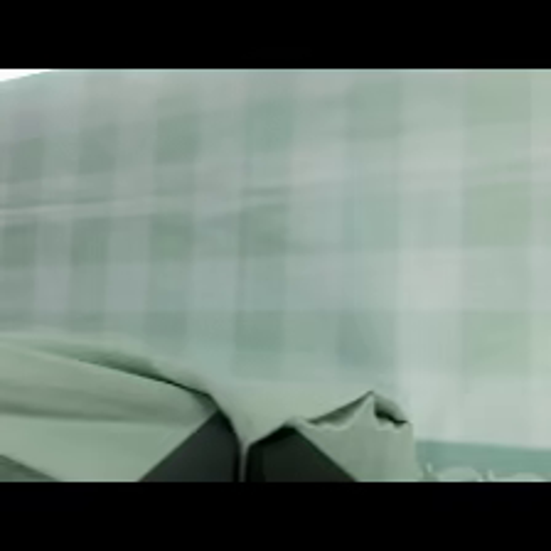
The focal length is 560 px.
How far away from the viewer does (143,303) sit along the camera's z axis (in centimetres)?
46.2

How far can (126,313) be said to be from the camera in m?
0.467

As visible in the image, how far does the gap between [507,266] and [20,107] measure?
0.444 m

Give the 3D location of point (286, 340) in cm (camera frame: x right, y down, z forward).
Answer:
(3.5, 2.5, 41.2)

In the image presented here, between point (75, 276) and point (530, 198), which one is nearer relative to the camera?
point (530, 198)

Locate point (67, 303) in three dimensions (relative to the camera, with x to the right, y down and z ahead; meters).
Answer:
(-0.150, -0.002, 0.493)

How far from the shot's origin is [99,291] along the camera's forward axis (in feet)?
1.577

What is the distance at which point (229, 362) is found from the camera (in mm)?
428

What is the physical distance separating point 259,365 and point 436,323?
12.8 centimetres

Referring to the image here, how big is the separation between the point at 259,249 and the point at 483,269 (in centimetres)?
15.7

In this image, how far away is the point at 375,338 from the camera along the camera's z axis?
15.22 inches

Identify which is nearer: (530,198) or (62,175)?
(530,198)

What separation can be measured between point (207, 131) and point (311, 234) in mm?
124

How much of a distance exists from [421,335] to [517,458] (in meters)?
0.093

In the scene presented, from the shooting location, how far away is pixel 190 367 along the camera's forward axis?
44.2cm

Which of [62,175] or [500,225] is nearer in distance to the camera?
[500,225]

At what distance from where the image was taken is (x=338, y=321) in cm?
39.8

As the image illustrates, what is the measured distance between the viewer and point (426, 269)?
0.379 metres

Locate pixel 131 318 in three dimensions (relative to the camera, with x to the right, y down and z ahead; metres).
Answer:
(-0.089, 0.010, 0.465)

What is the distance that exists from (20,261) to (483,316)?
15.38 inches

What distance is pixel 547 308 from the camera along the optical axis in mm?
348
